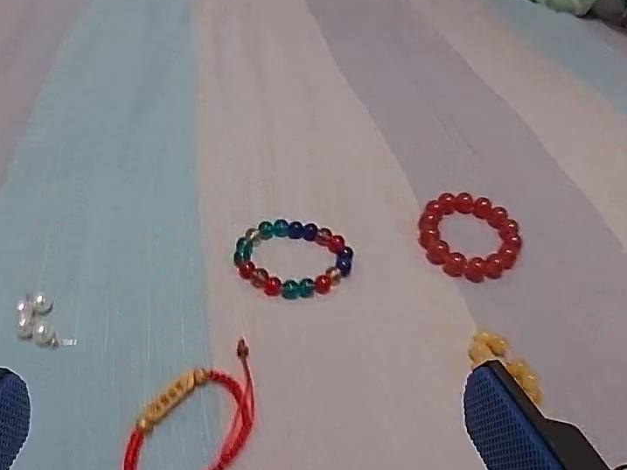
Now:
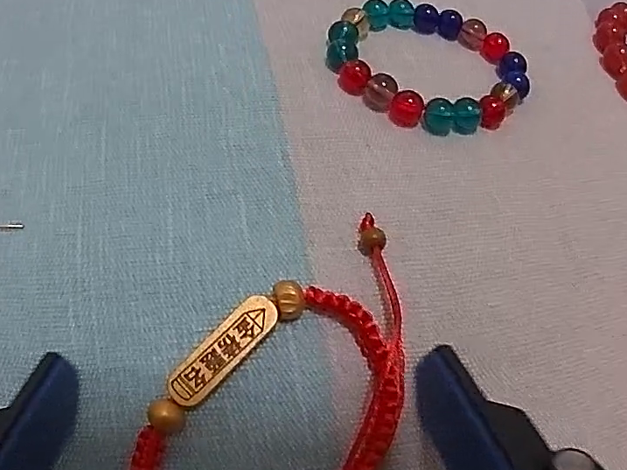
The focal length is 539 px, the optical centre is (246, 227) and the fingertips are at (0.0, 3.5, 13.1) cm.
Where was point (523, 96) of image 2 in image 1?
[346, 273]
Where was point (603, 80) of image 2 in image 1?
[416, 251]
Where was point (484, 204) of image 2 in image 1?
[310, 336]
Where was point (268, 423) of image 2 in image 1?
[190, 430]
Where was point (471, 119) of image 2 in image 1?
[309, 290]
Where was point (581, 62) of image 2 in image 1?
[400, 243]
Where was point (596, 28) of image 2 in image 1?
[421, 216]
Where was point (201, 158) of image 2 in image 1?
[165, 310]
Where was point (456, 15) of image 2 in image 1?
[313, 226]
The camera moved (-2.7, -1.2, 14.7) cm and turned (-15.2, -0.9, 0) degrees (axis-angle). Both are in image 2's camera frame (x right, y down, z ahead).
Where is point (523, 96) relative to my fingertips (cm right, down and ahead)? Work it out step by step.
Same point in image 1: (346, 273)
Lens distortion: too large to triangulate
Estimated depth ≈ 15.6 cm
Right of the camera ≈ 9.1 cm
Down from the camera ≈ -4.3 cm
Offset = (right, down, depth) - fingertips = (9.1, -4.3, 15.6) - (0.0, 3.5, 13.1) = (9.1, -7.8, 2.5) cm
Between the fingers? no
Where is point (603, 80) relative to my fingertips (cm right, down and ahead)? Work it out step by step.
Same point in image 1: (416, 251)
Lens distortion: too large to triangulate
Estimated depth ≈ 16.7 cm
Right of the camera ≈ 13.6 cm
Down from the camera ≈ -5.6 cm
Offset = (right, down, depth) - fingertips = (13.6, -5.6, 16.7) - (0.0, 3.5, 13.1) = (13.6, -9.1, 3.6) cm
Between the fingers? no
